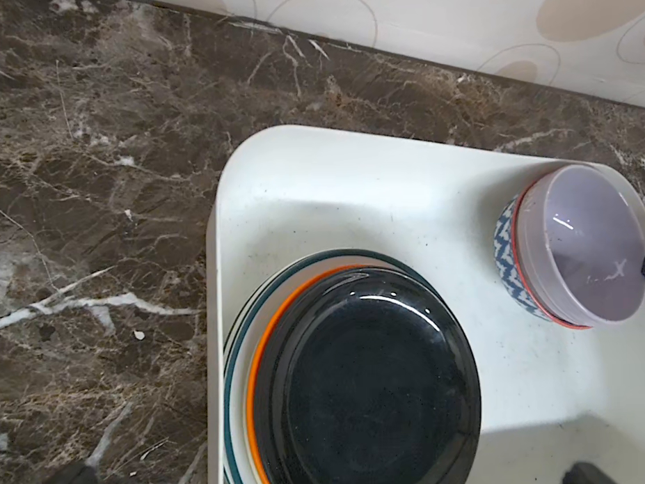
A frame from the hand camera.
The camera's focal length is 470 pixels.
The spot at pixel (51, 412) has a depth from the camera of 27 cm.
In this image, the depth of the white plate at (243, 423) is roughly 26 cm.
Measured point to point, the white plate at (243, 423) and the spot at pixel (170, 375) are 6 cm apart.
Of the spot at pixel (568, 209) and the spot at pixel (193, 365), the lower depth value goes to the spot at pixel (193, 365).
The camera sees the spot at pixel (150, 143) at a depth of 32 cm.
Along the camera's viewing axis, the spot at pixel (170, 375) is 29 cm out.
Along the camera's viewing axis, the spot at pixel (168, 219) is 31 cm out.
